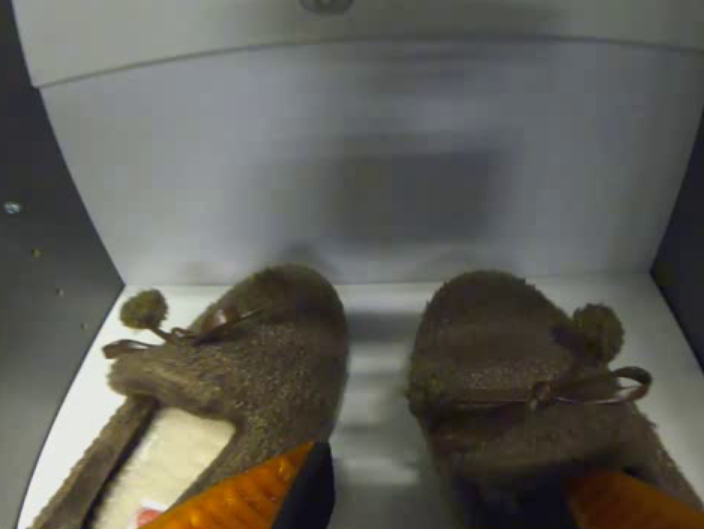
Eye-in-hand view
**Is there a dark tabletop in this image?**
no

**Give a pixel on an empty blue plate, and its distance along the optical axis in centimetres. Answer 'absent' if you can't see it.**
absent

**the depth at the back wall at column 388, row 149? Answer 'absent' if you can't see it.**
23.1cm

